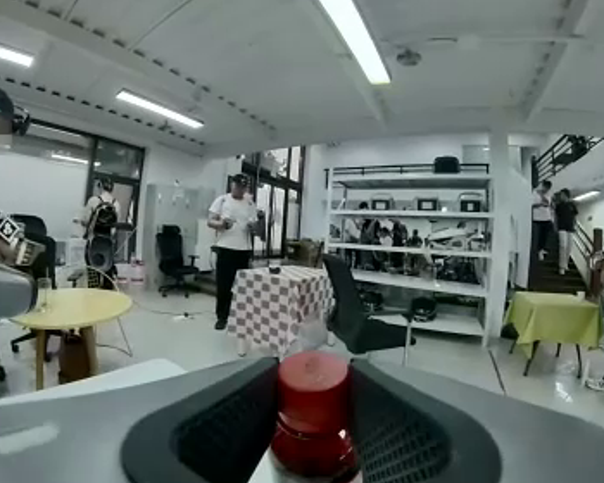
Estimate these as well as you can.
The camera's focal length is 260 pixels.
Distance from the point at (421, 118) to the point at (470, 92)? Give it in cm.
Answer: 78.2 centimeters
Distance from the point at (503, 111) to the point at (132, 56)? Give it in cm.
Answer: 440.1 centimeters
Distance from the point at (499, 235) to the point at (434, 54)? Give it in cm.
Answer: 210.9 centimeters
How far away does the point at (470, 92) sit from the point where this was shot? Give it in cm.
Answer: 245.2 centimeters
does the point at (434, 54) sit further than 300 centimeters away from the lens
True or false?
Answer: False
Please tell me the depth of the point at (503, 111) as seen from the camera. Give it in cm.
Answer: 261.0 centimeters
